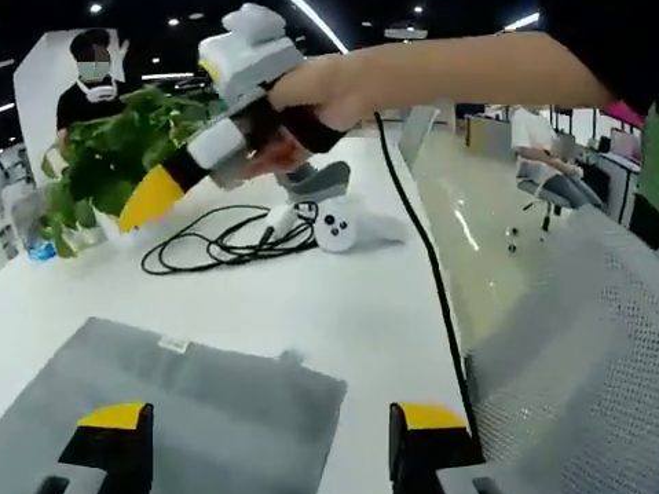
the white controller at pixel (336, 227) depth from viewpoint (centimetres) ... 41.2
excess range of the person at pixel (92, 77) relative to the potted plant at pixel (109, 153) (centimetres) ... 55.6
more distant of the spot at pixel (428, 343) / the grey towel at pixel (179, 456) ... spot at pixel (428, 343)
